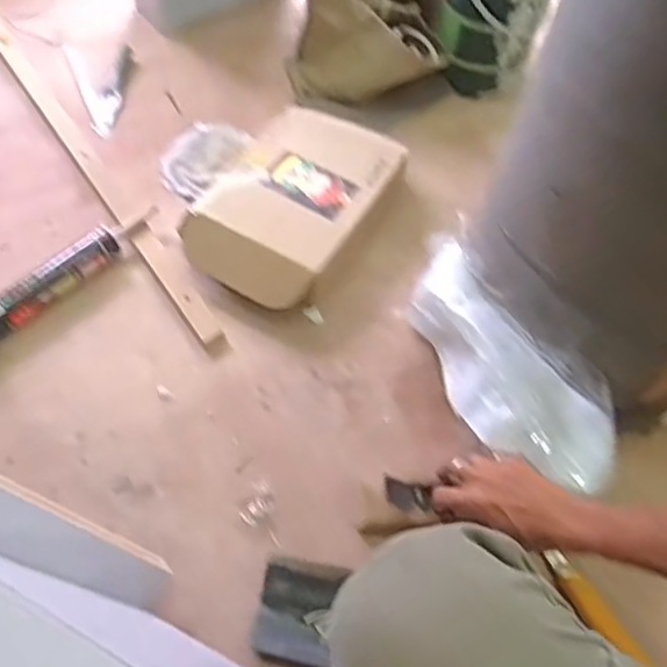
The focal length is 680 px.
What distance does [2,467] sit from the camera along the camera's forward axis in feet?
2.54

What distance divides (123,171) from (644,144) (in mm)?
735

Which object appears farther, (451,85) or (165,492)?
(451,85)

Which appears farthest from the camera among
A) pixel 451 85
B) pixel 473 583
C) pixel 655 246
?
pixel 451 85

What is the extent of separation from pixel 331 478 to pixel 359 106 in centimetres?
68.1

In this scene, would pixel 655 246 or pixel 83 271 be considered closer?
pixel 655 246

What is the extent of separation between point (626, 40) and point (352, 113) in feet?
1.97

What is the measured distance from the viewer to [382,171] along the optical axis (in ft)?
3.26

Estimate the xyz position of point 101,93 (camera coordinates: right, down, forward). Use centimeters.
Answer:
(-40.8, -42.1, 112.9)

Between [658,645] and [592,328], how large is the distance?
0.38 m

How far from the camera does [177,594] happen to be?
2.362 feet

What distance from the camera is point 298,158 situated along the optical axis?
983 mm

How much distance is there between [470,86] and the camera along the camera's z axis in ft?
3.82

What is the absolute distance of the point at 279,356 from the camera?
0.90m

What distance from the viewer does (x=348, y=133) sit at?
1.04m

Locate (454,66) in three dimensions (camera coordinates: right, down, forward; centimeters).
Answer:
(20.5, -45.5, 114.7)

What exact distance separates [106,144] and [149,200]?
15.9 cm

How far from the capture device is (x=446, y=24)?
1.12 m

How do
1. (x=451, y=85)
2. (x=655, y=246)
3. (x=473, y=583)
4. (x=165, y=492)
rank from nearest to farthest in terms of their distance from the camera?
(x=473, y=583) < (x=655, y=246) < (x=165, y=492) < (x=451, y=85)

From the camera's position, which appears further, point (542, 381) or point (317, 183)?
point (317, 183)

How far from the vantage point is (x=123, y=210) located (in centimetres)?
98.2

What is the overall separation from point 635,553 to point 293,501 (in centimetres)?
35.4

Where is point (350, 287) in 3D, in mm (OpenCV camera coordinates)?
(21, -65, 941)
